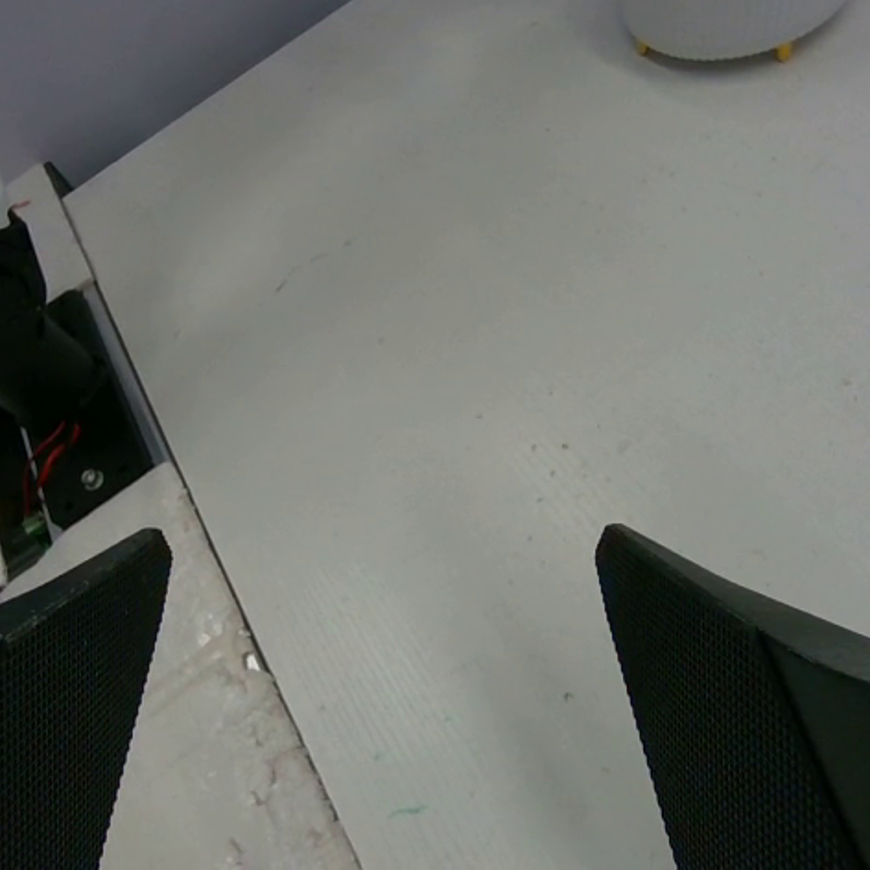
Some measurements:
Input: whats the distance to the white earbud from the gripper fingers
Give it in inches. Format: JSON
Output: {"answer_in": null}
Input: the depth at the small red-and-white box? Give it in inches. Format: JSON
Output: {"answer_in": null}
